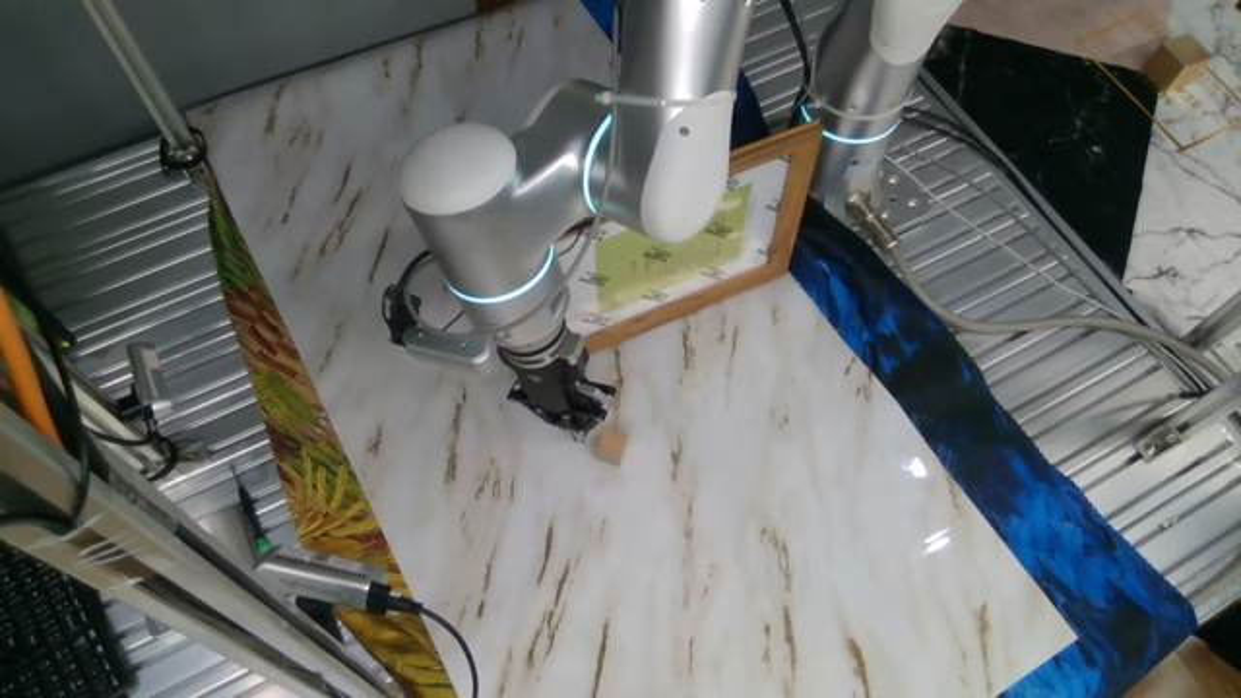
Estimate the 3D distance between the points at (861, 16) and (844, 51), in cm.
5.5
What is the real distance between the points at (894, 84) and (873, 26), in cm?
9.7
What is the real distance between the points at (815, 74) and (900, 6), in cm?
16.7
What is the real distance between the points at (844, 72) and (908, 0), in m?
0.128
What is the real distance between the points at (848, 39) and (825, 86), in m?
0.073
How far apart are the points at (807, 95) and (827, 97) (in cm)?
3.9
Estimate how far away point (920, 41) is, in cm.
94.6
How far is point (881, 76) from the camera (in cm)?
98.1
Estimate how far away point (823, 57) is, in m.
1.012
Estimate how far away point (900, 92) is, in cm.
101.6
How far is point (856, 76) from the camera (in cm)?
98.9
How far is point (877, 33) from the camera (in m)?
0.925
